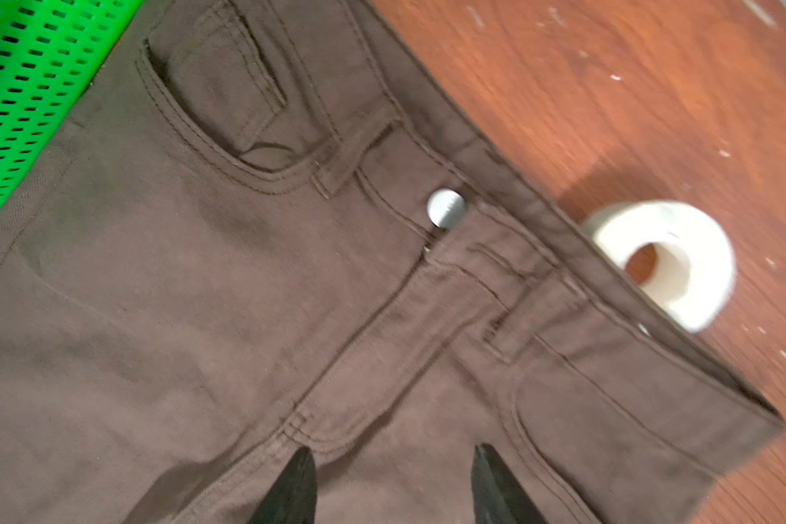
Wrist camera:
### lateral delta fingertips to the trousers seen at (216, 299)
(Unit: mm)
Left: 112 mm

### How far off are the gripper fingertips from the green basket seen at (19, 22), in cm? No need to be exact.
Approximately 24 cm

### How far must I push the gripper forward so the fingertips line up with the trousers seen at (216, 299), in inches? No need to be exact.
Approximately 5 in

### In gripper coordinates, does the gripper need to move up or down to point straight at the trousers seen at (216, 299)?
Down

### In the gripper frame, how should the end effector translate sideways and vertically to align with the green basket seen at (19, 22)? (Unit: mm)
Left: 172 mm and up: 109 mm

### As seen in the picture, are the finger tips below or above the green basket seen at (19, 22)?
Below

